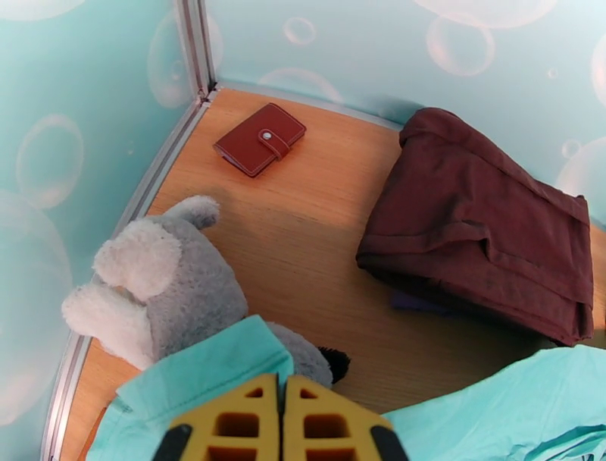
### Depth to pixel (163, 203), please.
Pixel (163, 203) sits about 38.0 centimeters away.

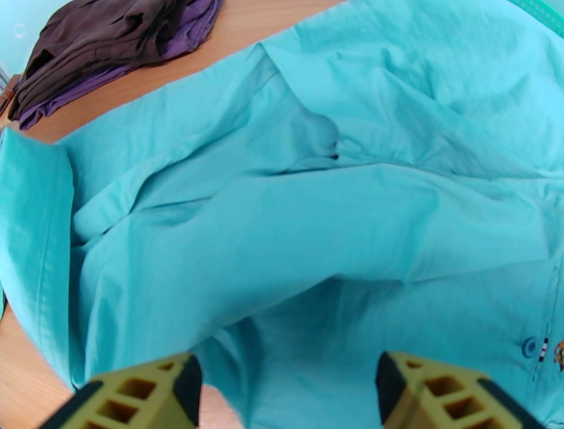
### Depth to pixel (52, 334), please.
Pixel (52, 334) sits about 12.8 centimeters away.

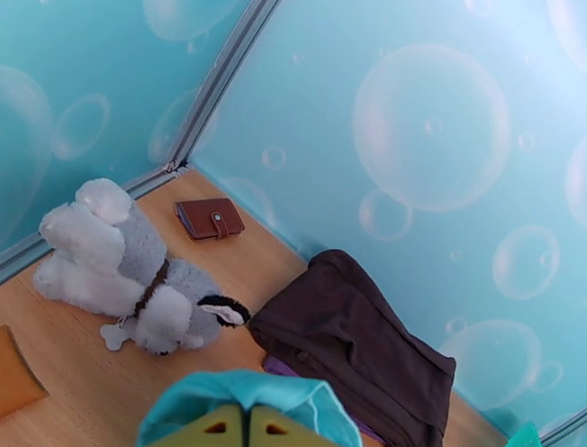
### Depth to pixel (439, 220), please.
Pixel (439, 220) sits about 64.7 centimeters away.

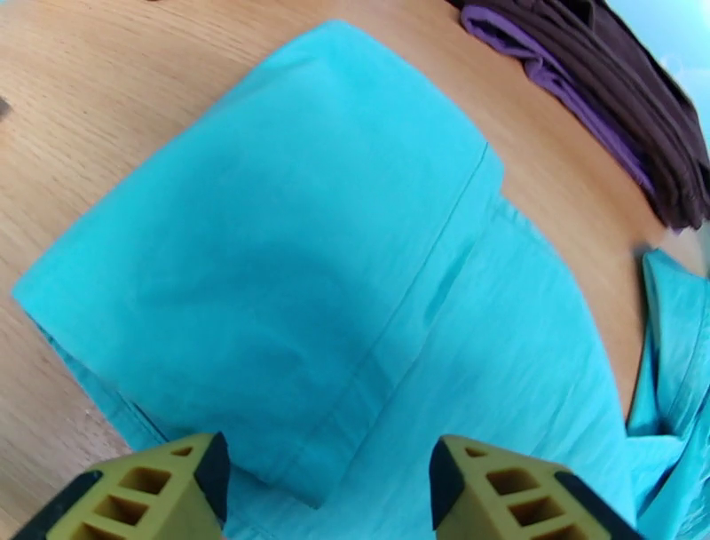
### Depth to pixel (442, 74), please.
Pixel (442, 74) sits about 18.7 centimeters away.

